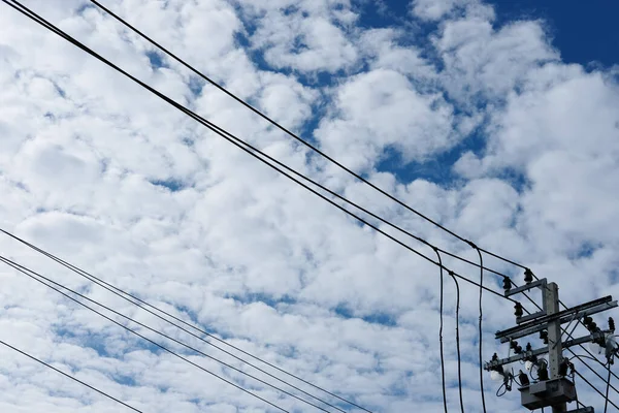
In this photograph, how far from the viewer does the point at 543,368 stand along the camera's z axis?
52.8 feet

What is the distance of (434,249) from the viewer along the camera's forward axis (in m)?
14.1

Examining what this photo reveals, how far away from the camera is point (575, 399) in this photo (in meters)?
15.0

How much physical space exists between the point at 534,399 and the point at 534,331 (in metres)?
1.65

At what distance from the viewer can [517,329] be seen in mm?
17016

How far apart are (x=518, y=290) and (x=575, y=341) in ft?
5.32

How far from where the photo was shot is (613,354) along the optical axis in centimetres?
1595

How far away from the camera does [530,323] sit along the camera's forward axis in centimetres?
1670

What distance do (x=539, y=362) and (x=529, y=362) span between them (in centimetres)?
24

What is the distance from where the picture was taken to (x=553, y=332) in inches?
634

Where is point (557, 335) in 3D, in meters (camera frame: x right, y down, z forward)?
(5.04, 2.61, 16.06)

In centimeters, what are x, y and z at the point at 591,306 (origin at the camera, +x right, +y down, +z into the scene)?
(566, 200, 1586)

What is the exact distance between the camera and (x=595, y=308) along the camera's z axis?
15.8 m

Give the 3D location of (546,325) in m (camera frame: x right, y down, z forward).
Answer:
(4.91, 2.47, 16.41)

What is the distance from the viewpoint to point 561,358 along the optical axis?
15.7m
